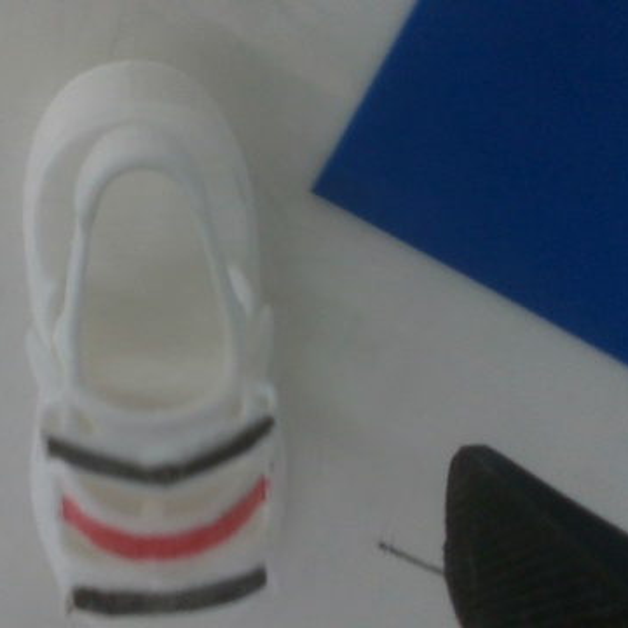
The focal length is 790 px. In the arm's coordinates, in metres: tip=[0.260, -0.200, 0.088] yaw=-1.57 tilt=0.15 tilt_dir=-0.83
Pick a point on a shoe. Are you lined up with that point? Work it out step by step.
Shoe: pixel (157, 452)
Where the gripper would land: (184, 373)
Error right in the picture ≈ -0.008 m
Error up in the picture ≈ -0.011 m
Picture right, in the arm's axes = (cos(yaw), sin(yaw)) = (cos(-1.57), sin(-1.57)) = (0.001, -1.000)
Picture up, in the arm's axes = (-sin(yaw), cos(yaw)) = (1.000, 0.001)
Move = error right × picture right + error up × picture up = -0.008 × (0.001, -1.000) + (-0.011) × (1.000, 0.001) = (-0.011, 0.008) m
Goal = tip + move = (0.260, -0.200) + (-0.011, 0.008) = (0.249, -0.192) m
Length of the move = √((-0.011)² + 0.008²) = 0.014 m
Lined up (within 0.02 m)? 0.014 < 0.02, so yes
